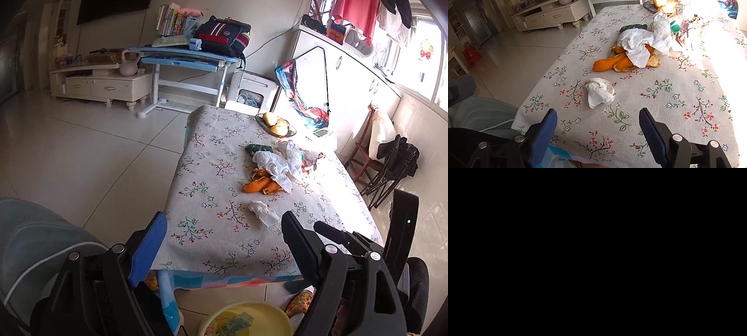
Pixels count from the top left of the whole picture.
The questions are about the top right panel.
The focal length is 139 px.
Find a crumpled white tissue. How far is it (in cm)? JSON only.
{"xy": [599, 92], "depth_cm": 18.6}
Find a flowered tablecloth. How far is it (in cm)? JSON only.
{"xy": [687, 93], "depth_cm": 16.7}
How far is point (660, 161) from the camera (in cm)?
6.5
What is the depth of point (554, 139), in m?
0.198
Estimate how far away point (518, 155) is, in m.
0.055
